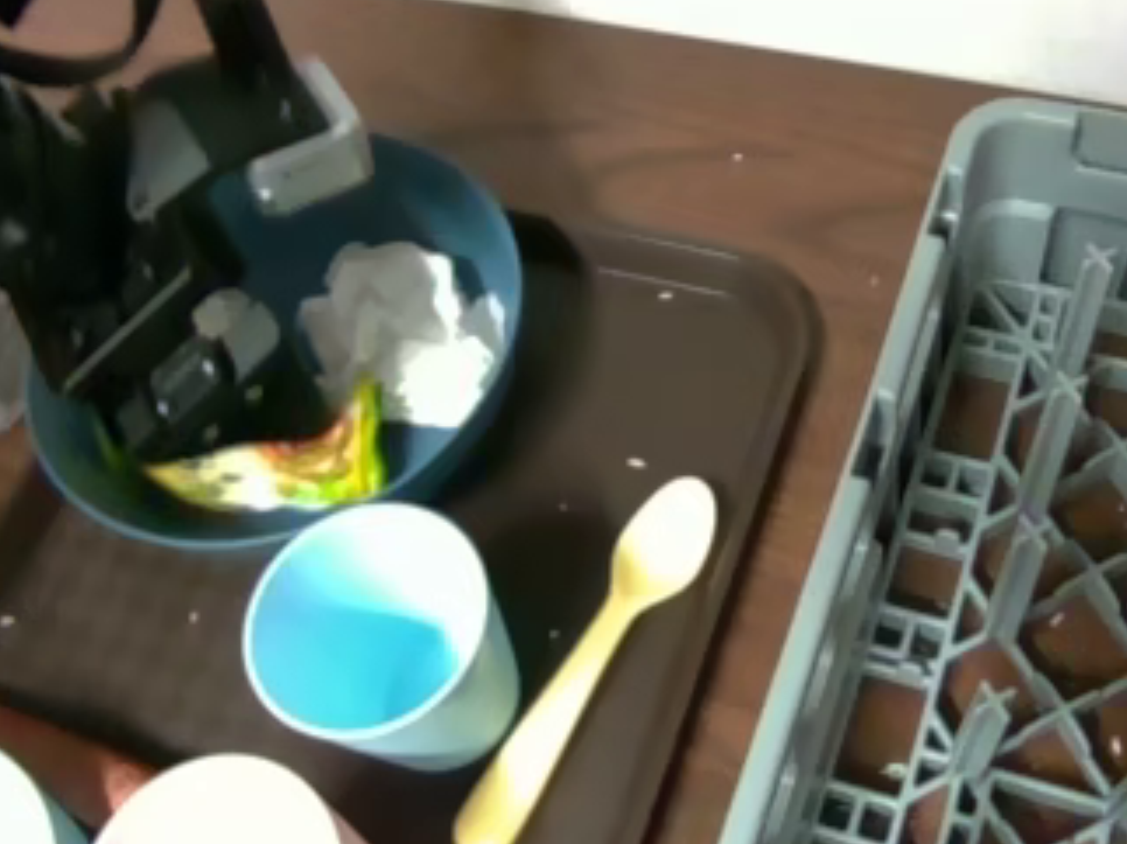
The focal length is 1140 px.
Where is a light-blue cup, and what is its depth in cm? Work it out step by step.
Location: (376, 646)
Endpoints: (256, 585), (515, 671)
Span in pixels = √((515 - 256)² + (671 - 585)²) = 273 px
Real span ≈ 8.5 cm
Distance = focal length · real span / span in pixels = 1140 · 8.5 / 273 = 35.5 cm
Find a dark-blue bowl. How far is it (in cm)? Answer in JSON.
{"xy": [425, 204], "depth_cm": 48.8}
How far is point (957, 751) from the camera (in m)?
0.359
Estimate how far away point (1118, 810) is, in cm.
36.9
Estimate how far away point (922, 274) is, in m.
0.369
